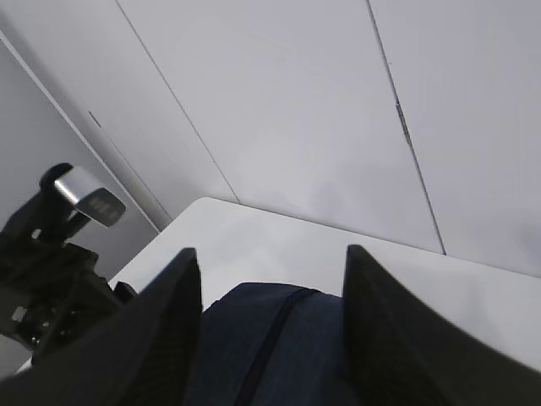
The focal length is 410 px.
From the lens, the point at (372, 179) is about 47.7 cm away.
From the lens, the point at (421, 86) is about 35.2 cm away.
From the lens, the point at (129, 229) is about 128.9 cm away.
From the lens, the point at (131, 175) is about 111.3 cm away.
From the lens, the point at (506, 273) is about 42.9 cm away.
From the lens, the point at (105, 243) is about 123.9 cm away.
